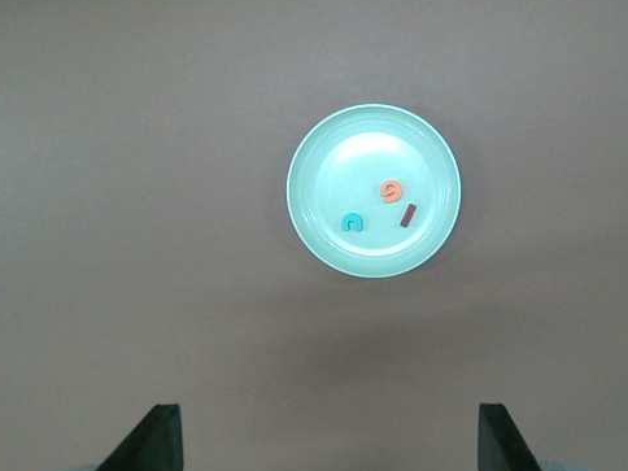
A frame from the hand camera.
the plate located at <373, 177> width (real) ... 19.7 cm
